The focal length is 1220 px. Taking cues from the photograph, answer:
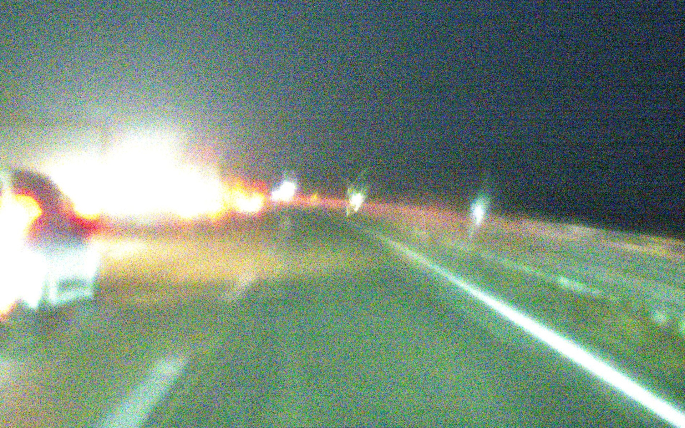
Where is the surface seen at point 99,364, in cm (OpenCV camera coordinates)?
(-210, 134, 1067)

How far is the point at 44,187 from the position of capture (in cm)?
1304

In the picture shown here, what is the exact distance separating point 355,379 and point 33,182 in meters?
4.49

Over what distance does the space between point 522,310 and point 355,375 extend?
622 centimetres

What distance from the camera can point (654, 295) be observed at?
42.0ft

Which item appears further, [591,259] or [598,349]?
[591,259]

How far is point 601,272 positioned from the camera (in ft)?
50.2

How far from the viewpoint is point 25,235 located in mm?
11807

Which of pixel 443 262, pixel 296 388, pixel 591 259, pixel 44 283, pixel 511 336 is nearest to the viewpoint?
pixel 296 388

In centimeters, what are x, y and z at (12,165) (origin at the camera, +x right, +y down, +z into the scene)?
(-303, -40, 1130)

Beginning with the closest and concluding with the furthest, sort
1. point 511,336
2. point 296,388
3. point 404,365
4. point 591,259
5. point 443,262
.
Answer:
1. point 296,388
2. point 404,365
3. point 511,336
4. point 591,259
5. point 443,262

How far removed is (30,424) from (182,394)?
1.52 metres

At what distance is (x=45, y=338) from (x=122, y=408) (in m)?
4.20

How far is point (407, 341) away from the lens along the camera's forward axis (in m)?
12.7

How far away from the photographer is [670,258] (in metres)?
12.2

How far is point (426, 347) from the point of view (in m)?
12.2

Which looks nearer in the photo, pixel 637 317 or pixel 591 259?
pixel 637 317

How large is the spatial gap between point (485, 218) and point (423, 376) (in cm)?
1599

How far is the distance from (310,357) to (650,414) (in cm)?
342

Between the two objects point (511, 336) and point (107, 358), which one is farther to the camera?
point (511, 336)

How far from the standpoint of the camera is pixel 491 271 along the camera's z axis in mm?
21909

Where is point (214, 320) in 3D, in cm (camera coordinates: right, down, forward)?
(-149, 131, 1455)

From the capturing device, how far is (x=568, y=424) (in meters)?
8.24
